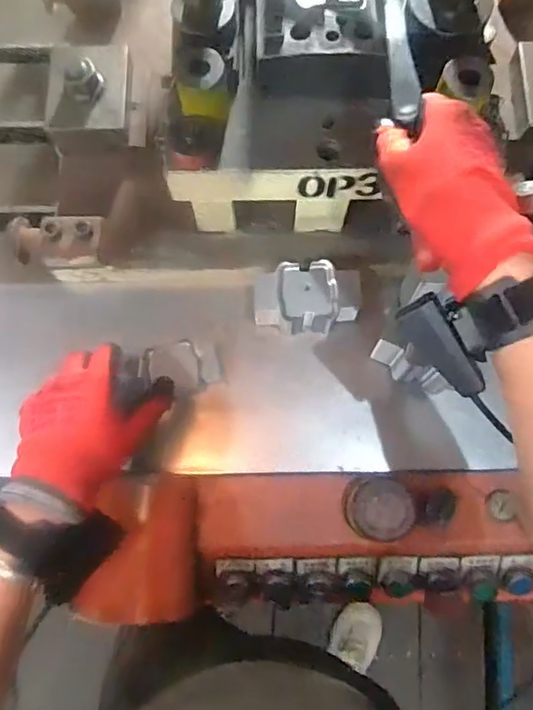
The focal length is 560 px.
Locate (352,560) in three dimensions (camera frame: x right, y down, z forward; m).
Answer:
(0.084, 0.200, 0.541)

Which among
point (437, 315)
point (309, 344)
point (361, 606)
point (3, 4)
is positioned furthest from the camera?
point (361, 606)

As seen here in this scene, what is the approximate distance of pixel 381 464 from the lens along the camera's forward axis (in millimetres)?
541

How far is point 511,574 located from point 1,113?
2.442 feet

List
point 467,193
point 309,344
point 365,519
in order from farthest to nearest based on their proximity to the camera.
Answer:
point 309,344 > point 365,519 > point 467,193

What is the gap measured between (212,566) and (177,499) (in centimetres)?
8.1

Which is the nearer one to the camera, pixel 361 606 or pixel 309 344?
pixel 309 344

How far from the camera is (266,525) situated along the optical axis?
0.54 metres

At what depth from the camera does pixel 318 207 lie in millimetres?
538

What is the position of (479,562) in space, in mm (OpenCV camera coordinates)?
(211, 205, 552)

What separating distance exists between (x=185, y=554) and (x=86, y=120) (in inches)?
17.14

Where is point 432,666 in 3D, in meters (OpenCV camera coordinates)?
(0.373, 0.699, 1.248)

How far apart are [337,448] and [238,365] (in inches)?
5.07

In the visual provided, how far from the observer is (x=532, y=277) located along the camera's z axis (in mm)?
309

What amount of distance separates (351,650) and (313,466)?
846mm

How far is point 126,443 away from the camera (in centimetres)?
44.2

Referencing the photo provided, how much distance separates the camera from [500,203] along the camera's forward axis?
0.32 metres

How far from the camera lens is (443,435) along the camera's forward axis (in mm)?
552

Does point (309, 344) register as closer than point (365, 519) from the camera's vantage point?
No

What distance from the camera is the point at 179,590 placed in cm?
50.8

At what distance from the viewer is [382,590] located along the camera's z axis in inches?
21.70

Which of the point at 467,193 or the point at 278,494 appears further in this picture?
the point at 278,494

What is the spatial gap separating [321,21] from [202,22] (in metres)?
0.10
